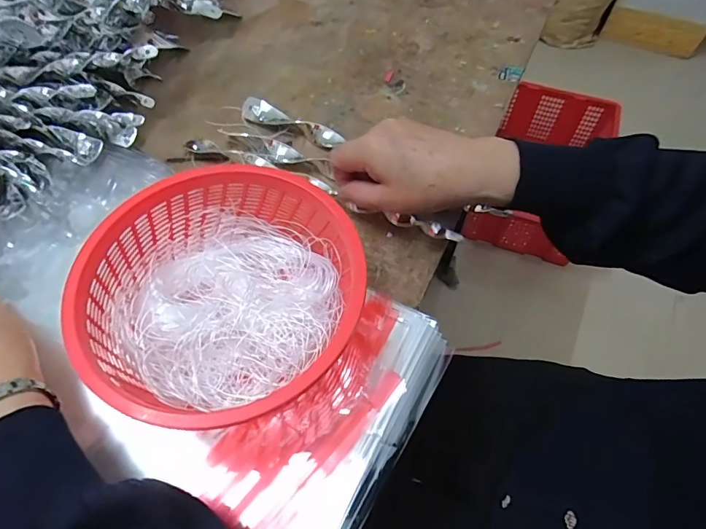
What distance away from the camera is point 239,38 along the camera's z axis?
55.5 centimetres

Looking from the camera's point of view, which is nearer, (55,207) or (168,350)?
(168,350)

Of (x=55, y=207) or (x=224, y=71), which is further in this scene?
(x=224, y=71)

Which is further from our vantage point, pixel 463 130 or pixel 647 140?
pixel 463 130

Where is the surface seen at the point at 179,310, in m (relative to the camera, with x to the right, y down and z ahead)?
(-0.123, 0.032, 0.309)

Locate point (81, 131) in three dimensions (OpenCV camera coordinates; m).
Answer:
(-0.268, -0.131, 0.433)

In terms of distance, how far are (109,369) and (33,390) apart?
48 mm

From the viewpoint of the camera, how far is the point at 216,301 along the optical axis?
0.315 meters

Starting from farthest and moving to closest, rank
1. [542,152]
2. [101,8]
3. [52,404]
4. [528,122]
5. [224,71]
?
[528,122] → [224,71] → [101,8] → [542,152] → [52,404]

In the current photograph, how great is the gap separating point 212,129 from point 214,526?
0.379m

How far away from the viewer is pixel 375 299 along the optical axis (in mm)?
352

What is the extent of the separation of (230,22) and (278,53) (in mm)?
91

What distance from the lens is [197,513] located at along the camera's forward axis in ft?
0.796

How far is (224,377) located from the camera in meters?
0.302

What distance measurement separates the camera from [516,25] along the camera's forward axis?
0.551m

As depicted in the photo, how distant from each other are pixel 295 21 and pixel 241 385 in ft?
1.588

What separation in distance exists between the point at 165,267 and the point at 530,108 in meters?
1.303

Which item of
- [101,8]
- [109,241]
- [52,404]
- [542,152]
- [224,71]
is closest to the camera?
[52,404]

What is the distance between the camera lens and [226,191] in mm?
336

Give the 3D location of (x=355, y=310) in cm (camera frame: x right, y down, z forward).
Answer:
(0.2, 2.8, 27.2)

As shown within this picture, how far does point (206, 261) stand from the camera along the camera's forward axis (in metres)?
0.340

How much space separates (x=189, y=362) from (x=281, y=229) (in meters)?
0.123

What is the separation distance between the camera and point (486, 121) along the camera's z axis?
1.541 ft
